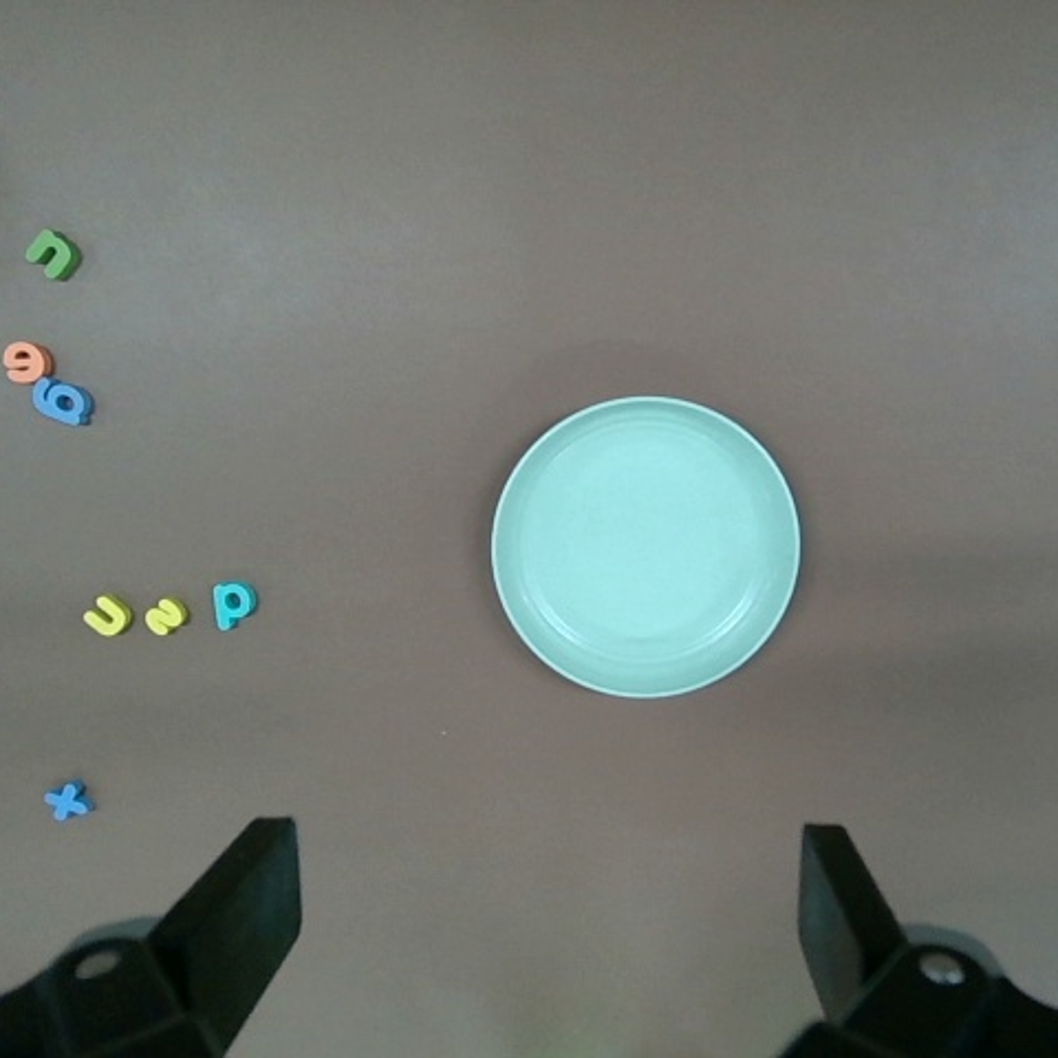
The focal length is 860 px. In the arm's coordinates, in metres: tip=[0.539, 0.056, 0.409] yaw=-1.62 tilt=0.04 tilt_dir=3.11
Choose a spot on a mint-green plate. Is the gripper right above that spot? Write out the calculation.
Mint-green plate: at (644, 538)
Where the gripper would land: (590, 525)
Offset right in the image ≈ 0.035 m
Offset up in the image ≈ -0.009 m
Image right, in the arm's axes = (cos(yaw), sin(yaw)) = (cos(-1.62), sin(-1.62)) = (-0.049, -0.999)
Image up, in the arm's axes = (-sin(yaw), cos(yaw)) = (0.999, -0.049)
Move = offset right × image right + offset up × image up = 0.035 × (-0.049, -0.999) + (-0.009) × (0.999, -0.049) = (-0.011, -0.035) m
Goal = tip + move = (0.539, 0.056) + (-0.011, -0.035) = (0.528, 0.021) m
Length of the move = √((-0.011)² + (-0.035)²) = 0.037 m
Lined up (within 0.02 m)? 0.037 ≥ 0.02, so no
